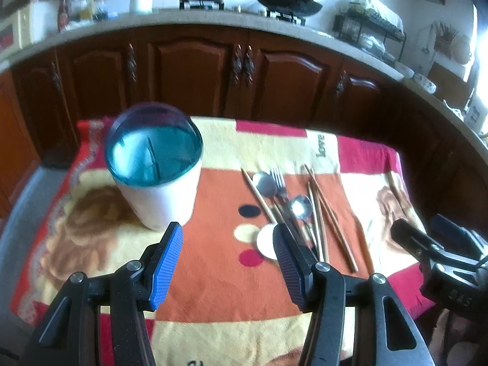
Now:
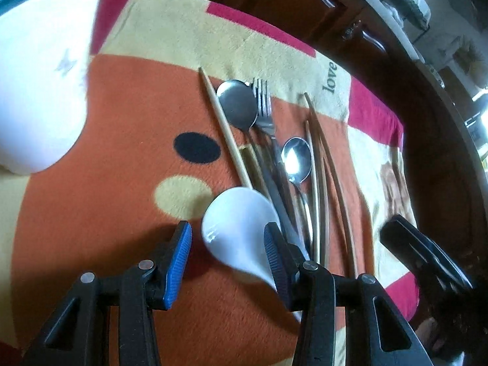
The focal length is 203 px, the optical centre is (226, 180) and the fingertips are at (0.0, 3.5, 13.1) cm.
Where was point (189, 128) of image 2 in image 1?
[243, 202]
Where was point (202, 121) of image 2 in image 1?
[248, 197]
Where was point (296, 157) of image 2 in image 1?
[300, 205]
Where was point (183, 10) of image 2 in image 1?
[222, 132]
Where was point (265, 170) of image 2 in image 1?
[284, 216]
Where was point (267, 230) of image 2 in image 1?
[278, 231]
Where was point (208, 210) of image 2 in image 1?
[258, 236]
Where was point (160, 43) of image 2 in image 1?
[217, 157]
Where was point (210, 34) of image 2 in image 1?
[242, 145]
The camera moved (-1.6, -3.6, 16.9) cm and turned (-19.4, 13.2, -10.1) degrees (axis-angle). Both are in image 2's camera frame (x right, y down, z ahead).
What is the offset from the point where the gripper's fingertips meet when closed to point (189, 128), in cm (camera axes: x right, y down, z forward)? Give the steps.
In image 1: (243, 202)
Lens distortion: small
Without the rotation = (243, 202) rotated by (19.4, -13.2, 10.1) degrees = (198, 131)
Parallax in x = 198 - 189 = 9 px, too small to triangulate
Depth ≈ 15.7 cm
Right of the camera ≈ -3.0 cm
Down from the camera ≈ -4.1 cm
From the fingertips = (right, down, depth) - fingertips = (-3.0, -4.1, 15.7) - (0.0, 3.5, 13.1) = (-3.0, -7.6, 2.6) cm
Is that point where the fingertips would close? no
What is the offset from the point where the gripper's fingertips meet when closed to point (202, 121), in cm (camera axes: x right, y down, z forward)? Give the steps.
In image 1: (248, 197)
Lens distortion: small
Without the rotation = (248, 197) rotated by (19.4, -13.2, 10.1) degrees = (204, 127)
Parallax in y = 127 - 121 = 6 px, too small to triangulate
Depth ≈ 16.5 cm
Right of the camera ≈ -2.0 cm
Down from the camera ≈ -5.0 cm
From the fingertips = (right, down, depth) - fingertips = (-2.0, -5.0, 16.5) - (0.0, 3.5, 13.1) = (-2.0, -8.5, 3.4) cm
Is that point where the fingertips would close? no
